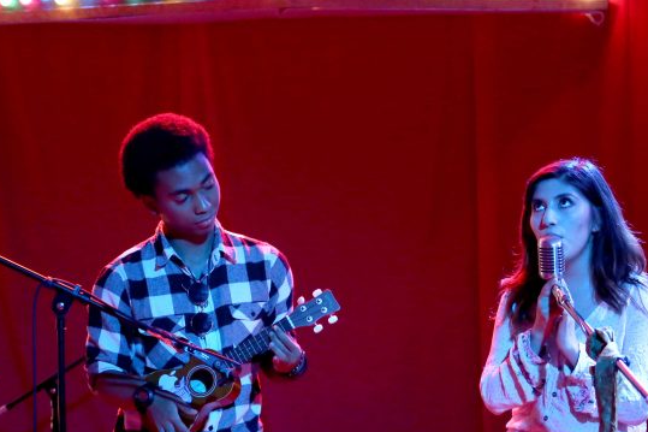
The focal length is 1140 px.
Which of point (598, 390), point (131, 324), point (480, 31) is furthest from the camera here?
point (480, 31)

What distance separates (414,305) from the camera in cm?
473

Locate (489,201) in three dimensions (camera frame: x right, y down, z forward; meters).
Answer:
(0.67, -0.06, 4.62)

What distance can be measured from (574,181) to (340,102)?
189cm

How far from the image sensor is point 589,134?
4.68 m

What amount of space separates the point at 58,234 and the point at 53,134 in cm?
42

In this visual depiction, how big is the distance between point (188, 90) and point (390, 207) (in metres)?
0.97

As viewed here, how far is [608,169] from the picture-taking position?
4641 millimetres

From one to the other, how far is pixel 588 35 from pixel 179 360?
2.42 meters

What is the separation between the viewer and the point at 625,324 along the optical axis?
2.85 m

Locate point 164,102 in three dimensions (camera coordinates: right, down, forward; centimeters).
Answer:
(-67, -48, 476)

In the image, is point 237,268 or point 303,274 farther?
point 303,274

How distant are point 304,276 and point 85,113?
3.76ft

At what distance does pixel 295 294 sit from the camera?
15.2 ft

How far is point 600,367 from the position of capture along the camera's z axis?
2201 mm

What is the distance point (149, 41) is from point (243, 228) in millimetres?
876

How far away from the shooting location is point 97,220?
4755 mm

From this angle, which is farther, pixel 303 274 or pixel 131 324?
pixel 303 274

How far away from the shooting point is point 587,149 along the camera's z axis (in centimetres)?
468

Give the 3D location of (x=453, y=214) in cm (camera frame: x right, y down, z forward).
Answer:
(54, -1, 471)

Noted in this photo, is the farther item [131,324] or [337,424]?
[337,424]

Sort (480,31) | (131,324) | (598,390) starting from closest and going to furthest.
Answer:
(598,390)
(131,324)
(480,31)

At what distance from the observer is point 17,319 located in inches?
187
